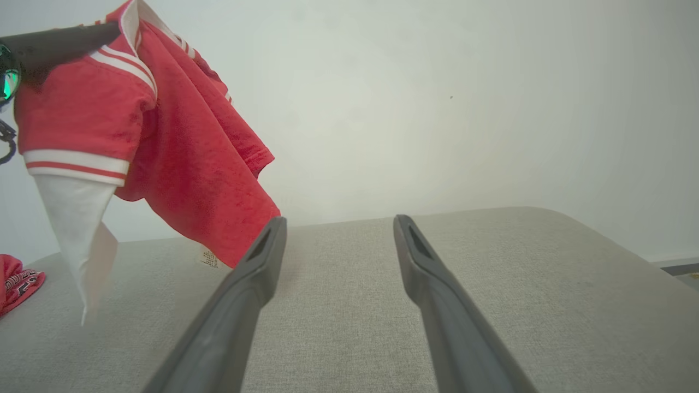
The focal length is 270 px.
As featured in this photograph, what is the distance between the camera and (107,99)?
0.551 ft

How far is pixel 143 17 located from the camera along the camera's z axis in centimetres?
21.1

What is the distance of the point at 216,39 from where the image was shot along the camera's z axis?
1.702 feet

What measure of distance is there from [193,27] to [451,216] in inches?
24.00

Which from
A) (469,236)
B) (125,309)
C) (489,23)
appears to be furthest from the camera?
(489,23)

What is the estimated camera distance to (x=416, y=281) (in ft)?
0.264

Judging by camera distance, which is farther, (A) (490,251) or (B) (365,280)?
(A) (490,251)

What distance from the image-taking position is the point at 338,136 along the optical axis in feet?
1.916

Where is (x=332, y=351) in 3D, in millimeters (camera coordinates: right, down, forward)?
(-13, 138, 237)

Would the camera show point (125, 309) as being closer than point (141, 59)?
No

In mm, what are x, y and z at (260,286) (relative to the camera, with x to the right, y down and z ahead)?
(-27, 28, 84)

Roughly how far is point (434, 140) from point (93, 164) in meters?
0.556

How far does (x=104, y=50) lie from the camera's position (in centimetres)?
18.1

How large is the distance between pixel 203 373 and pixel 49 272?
0.595m

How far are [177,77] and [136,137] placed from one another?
0.217ft

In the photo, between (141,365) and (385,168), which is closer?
(141,365)

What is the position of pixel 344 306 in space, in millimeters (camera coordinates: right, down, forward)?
(-2, 116, 282)

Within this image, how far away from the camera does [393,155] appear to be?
597 mm

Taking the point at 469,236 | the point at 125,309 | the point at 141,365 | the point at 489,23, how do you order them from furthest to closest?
the point at 489,23 → the point at 469,236 → the point at 125,309 → the point at 141,365

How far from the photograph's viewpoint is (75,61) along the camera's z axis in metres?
0.170

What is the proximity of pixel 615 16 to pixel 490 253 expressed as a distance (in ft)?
1.834

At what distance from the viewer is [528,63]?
20.47 inches

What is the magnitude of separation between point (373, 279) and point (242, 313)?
0.855ft
